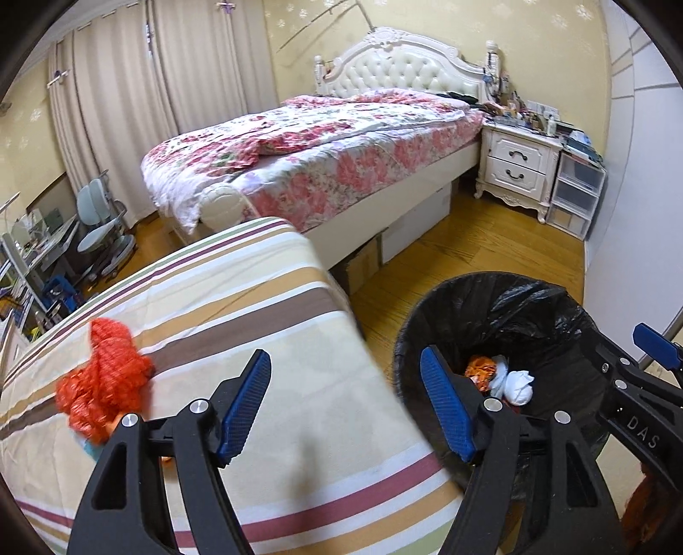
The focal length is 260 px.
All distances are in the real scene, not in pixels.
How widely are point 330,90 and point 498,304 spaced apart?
281.7 centimetres

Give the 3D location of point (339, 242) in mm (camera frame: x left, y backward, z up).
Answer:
(19, -818, 141)

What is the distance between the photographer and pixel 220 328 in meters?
0.192

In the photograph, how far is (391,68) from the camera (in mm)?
1617

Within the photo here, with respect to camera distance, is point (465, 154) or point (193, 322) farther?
point (465, 154)

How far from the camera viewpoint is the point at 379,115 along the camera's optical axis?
0.878 m

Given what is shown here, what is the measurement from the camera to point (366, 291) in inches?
42.57

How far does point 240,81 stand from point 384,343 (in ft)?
9.809

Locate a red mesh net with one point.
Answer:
[105, 380]

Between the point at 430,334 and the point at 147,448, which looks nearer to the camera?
the point at 147,448

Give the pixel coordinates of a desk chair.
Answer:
(103, 222)

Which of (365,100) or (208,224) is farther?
(365,100)

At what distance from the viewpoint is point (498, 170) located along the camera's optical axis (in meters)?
1.341

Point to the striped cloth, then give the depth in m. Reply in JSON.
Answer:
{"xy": [256, 308], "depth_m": 0.205}

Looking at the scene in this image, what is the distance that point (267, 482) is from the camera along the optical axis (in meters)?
0.109

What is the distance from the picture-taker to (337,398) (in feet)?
0.479

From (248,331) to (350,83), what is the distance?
8.786 feet

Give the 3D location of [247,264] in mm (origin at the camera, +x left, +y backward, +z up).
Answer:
(98, -252, 23)

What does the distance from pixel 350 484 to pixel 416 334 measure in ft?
0.597

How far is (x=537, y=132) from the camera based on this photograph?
108.1 cm
